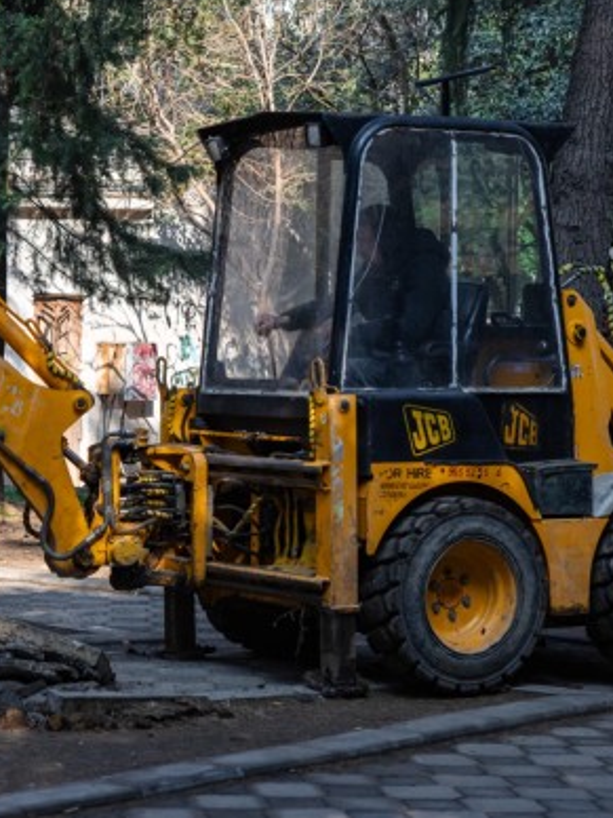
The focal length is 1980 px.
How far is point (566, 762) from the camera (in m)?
8.48
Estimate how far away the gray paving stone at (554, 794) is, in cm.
784.0
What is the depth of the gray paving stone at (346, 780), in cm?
798.8
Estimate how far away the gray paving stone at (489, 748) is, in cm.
870.7
